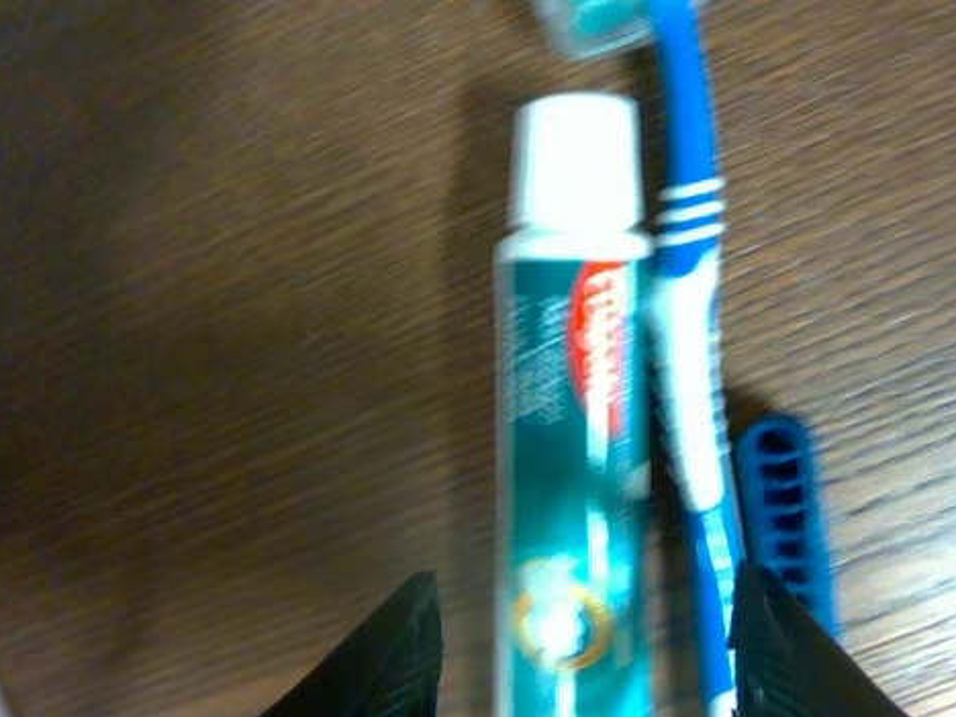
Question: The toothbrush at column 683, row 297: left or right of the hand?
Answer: right

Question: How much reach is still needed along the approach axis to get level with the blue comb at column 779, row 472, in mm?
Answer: roughly 19 mm

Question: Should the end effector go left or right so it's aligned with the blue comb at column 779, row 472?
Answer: right

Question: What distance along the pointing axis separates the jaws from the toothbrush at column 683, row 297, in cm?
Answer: roughly 2.7 cm

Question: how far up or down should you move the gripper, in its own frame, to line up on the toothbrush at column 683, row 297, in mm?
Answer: 38 mm up

